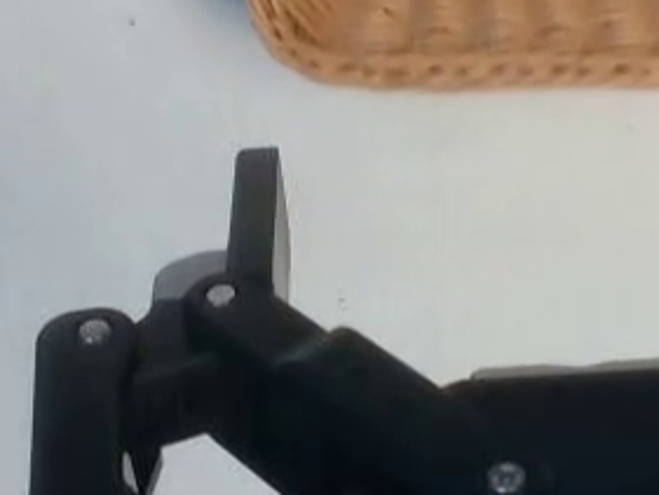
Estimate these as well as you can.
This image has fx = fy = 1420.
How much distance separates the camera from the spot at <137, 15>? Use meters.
roughly 0.572 m

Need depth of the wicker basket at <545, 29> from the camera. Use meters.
roughly 0.532 m

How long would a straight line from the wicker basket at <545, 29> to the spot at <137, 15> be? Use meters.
roughly 0.160 m

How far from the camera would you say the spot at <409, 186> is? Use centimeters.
roughly 63.0 cm

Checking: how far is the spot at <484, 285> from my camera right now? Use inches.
roughly 26.3 in

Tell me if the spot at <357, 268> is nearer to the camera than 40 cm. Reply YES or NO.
NO

